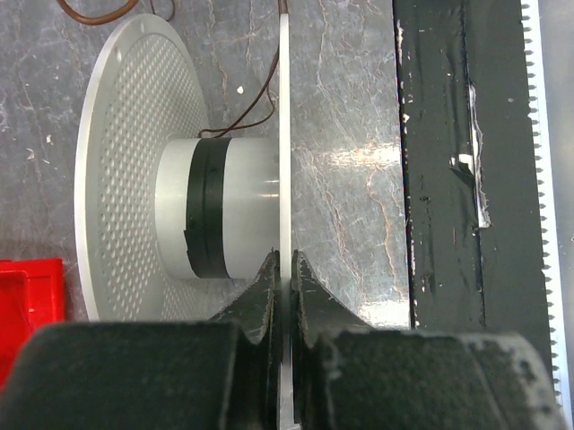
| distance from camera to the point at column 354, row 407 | 1 in |
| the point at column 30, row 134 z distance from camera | 14 in |
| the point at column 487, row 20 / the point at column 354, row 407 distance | 16 in |
